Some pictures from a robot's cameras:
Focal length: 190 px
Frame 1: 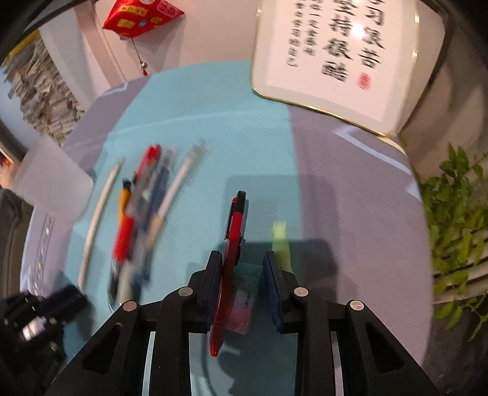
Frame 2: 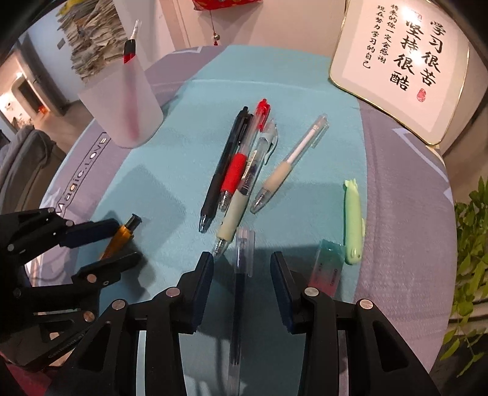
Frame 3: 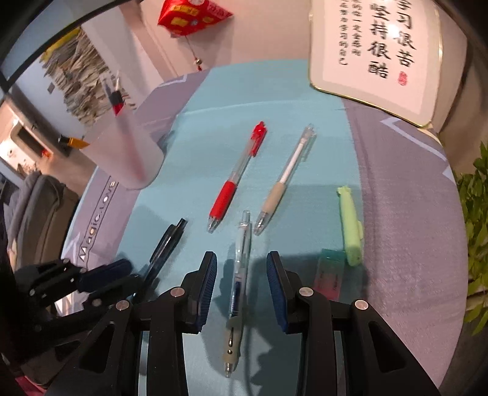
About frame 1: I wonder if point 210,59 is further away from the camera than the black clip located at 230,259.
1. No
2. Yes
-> 2.
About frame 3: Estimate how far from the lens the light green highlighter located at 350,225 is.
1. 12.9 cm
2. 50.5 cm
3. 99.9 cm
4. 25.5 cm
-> 1.
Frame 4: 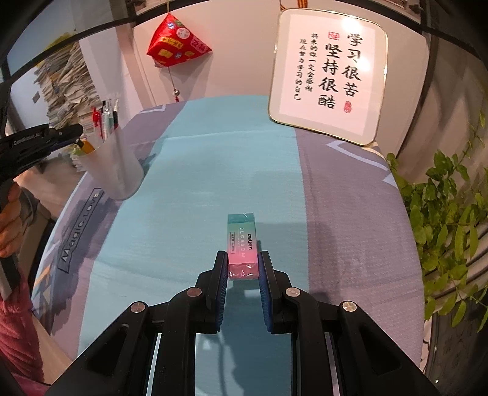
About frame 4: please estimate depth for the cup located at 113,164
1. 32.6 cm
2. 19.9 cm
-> 2.
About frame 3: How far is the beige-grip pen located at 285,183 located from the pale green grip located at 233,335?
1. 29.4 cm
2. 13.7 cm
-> 2.
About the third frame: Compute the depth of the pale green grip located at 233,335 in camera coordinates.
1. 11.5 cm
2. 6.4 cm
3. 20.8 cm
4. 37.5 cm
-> 1.
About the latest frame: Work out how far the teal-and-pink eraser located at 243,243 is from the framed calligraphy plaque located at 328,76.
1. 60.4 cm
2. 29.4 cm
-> 2.
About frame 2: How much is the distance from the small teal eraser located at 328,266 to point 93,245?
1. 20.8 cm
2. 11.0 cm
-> 1.
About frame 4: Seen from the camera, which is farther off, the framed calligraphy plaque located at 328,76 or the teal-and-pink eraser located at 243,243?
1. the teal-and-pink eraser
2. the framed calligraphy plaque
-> 2.
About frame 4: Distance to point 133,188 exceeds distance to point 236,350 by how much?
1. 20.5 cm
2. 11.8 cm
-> 2.
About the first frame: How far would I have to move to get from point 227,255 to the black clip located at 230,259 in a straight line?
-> 0.3 cm
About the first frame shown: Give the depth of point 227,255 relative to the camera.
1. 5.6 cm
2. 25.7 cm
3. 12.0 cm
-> 3.
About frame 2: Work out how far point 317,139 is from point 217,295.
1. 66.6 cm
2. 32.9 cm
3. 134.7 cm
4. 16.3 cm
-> 4.
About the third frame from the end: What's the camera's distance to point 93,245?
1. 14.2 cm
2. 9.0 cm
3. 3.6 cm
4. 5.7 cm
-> 1.
